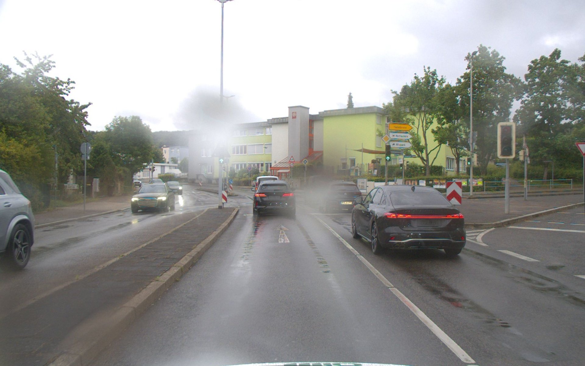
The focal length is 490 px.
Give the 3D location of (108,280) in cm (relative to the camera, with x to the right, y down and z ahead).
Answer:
(-253, 128, 660)

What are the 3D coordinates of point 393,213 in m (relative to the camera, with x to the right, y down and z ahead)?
(1.93, 0.65, 9.83)

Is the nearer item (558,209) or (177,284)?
(177,284)

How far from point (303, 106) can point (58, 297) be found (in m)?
72.4

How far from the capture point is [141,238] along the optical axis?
42.1 feet

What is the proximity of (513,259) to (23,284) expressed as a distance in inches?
343

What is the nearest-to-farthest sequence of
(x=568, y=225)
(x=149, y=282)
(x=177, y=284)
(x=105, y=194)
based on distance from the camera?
1. (x=149, y=282)
2. (x=177, y=284)
3. (x=568, y=225)
4. (x=105, y=194)

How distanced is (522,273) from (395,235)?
2331 mm

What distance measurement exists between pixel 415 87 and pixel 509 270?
147ft

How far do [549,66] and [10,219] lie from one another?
52502 mm

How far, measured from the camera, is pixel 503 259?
972 centimetres

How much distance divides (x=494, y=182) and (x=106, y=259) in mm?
46148

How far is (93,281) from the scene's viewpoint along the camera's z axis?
671 cm

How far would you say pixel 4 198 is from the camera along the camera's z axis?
796 cm

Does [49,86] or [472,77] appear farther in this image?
[472,77]

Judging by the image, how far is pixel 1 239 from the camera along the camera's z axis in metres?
7.66

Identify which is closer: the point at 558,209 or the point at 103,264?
the point at 103,264

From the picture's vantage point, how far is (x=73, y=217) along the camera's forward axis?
2063cm

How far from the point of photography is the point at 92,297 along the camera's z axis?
18.3 ft

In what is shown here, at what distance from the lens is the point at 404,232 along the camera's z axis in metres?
9.58

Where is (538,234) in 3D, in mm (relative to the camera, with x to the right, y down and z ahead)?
(6823, 1464, 13888)

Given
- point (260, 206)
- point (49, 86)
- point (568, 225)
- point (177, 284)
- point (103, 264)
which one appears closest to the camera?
point (177, 284)

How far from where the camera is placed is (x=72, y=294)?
5.75 meters
